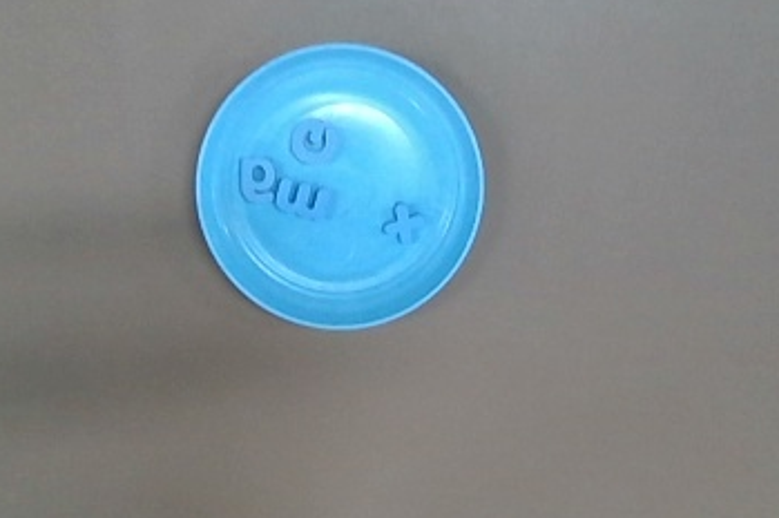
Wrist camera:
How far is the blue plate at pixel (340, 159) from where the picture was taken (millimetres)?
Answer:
607 mm
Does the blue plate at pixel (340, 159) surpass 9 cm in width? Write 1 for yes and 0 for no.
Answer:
1
